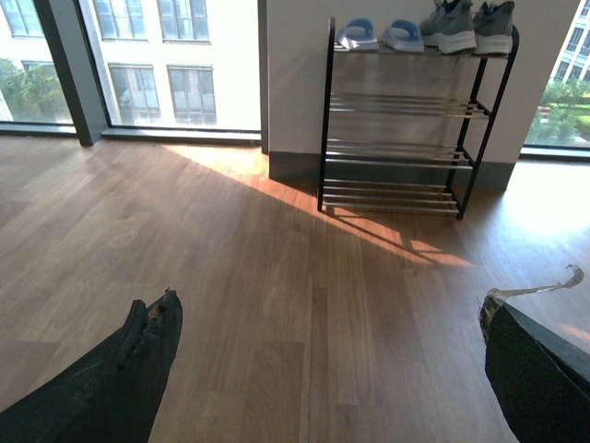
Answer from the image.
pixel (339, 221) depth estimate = 111.2 centimeters
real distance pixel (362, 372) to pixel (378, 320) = 13.3 centimeters
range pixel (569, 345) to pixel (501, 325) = 1.4 centimeters
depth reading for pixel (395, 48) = 100.7 centimeters
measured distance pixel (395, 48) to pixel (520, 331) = 108.2 centimeters
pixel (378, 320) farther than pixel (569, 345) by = 69.9 centimeters
